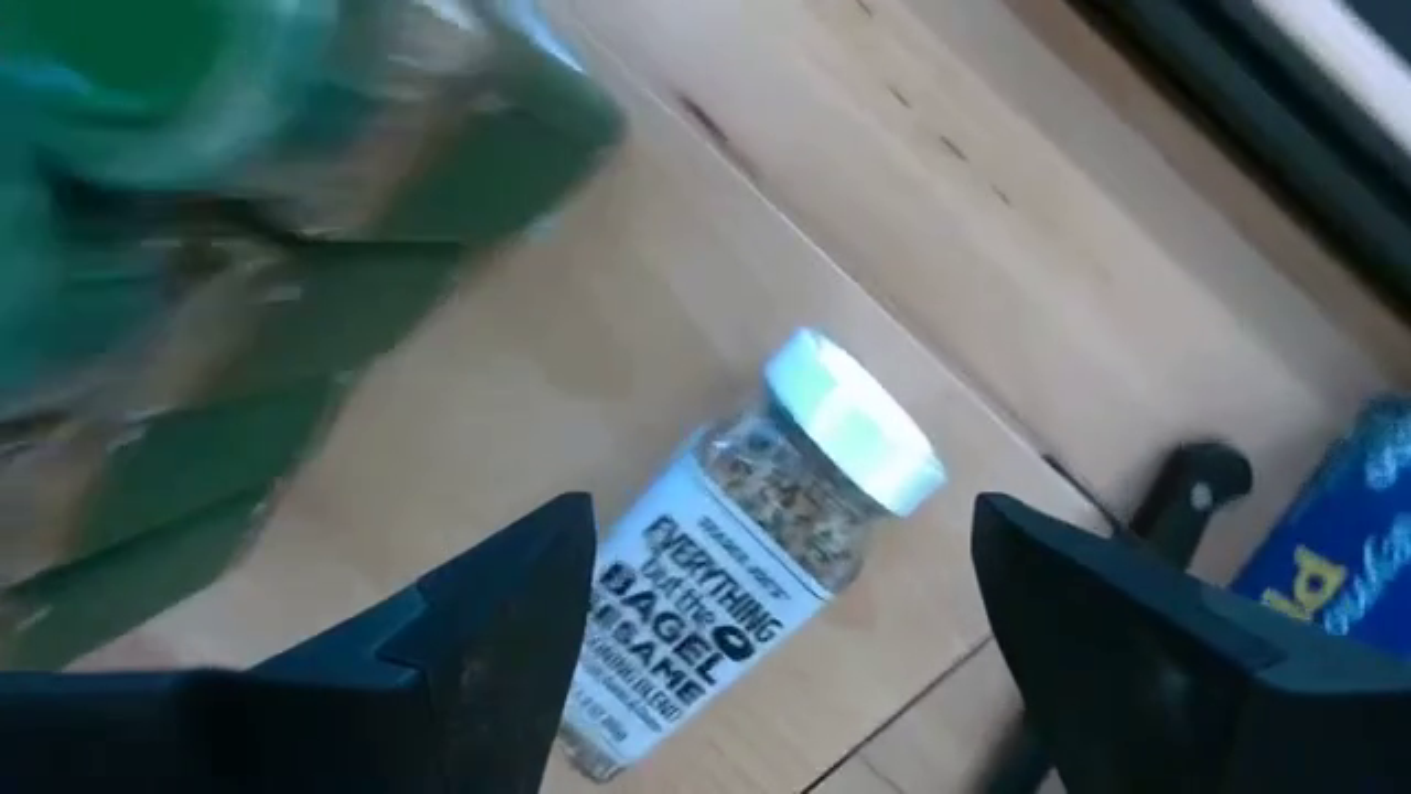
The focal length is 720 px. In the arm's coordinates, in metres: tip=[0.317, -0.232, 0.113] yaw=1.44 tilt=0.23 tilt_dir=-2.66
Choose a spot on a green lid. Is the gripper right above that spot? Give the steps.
Green lid: pixel (168, 80)
Where the gripper would land: (795, 458)
Error right in the image ≈ -0.060 m
Error up in the image ≈ 0.056 m
Image right, in the arm's axes = (cos(yaw), sin(yaw)) = (cos(1.44), sin(1.44)) = (0.130, 0.991)
Image up, in the arm's axes = (-sin(yaw), cos(yaw)) = (-0.991, 0.130)
Move = error right × image right + error up × image up = -0.060 × (0.130, 0.991) + 0.056 × (-0.991, 0.130) = (-0.063, -0.052) m
Target = tip + move = (0.317, -0.232) + (-0.063, -0.052) = (0.254, -0.284) m
Distance to move = √((-0.063)² + (-0.052)²) = 0.082 m
Lined up (within 0.02 m)? 0.082 ≥ 0.02, so no
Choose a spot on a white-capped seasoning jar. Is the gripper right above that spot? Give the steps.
White-capped seasoning jar: pixel (733, 552)
Where the gripper would land: (795, 458)
Error right in the image ≈ -0.013 m
Error up in the image ≈ -0.020 m
Image right, in the arm's axes = (cos(yaw), sin(yaw)) = (cos(1.44), sin(1.44)) = (0.130, 0.991)
Image up, in the arm's axes = (-sin(yaw), cos(yaw)) = (-0.991, 0.130)
Move = error right × image right + error up × image up = -0.013 × (0.130, 0.991) + (-0.020) × (-0.991, 0.130) = (0.018, -0.015) m
Target = tip + move = (0.317, -0.232) + (0.018, -0.015) = (0.335, -0.247) m
Distance to move = √(0.018² + (-0.015)²) = 0.023 m
Lined up (within 0.02 m)? 0.023 ≥ 0.02, so no
